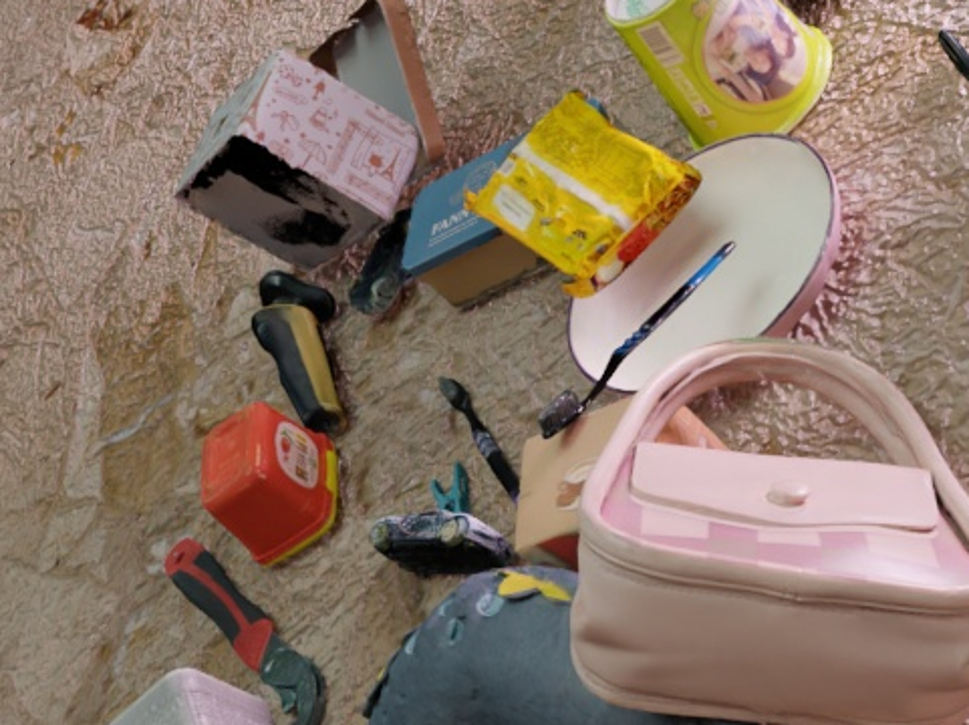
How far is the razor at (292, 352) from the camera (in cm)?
137.3
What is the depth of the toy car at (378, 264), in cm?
137.6
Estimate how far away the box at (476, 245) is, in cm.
127.8
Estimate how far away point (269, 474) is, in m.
1.24
